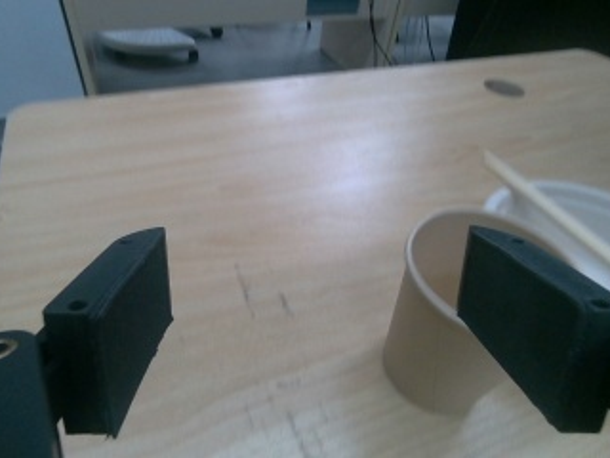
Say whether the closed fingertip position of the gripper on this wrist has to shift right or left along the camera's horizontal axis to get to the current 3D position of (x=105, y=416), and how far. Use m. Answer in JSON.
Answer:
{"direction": "left", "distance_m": 0.033}

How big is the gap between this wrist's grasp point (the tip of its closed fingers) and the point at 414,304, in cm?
8.2

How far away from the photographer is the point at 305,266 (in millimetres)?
282

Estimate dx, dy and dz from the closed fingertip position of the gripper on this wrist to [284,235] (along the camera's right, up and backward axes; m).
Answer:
(-0.016, 0.003, -0.186)

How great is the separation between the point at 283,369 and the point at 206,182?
173 millimetres

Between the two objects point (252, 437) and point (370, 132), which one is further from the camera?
point (370, 132)

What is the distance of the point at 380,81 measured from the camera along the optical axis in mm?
516

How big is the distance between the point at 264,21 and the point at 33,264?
4.672 feet

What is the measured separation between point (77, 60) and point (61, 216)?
4.150 feet

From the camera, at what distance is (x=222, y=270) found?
0.885 feet

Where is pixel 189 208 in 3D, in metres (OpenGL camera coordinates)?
(-0.088, 0.015, -0.309)

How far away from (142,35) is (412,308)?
2046mm

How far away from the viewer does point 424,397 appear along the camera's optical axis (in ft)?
0.702

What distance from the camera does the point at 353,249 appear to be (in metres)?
0.300

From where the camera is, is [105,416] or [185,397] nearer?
[105,416]

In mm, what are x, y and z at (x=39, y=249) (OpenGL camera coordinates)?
(-179, -13, -264)

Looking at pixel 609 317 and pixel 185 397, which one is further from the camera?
pixel 185 397

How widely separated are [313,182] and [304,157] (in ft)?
0.121

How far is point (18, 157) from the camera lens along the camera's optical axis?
13.01 inches

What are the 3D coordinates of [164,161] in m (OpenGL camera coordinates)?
(-0.121, 0.058, -0.349)

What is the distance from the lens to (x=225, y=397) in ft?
0.689

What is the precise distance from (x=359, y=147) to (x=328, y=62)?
1.846 meters

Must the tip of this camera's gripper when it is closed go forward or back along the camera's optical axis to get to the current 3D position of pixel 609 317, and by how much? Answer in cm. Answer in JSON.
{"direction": "back", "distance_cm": 4.5}

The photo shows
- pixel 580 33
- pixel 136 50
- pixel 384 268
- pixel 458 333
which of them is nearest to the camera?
pixel 458 333

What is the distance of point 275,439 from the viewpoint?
0.199 meters

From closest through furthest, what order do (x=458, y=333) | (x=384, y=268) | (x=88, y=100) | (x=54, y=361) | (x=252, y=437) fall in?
(x=54, y=361)
(x=458, y=333)
(x=252, y=437)
(x=384, y=268)
(x=88, y=100)

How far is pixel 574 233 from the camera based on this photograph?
285 mm
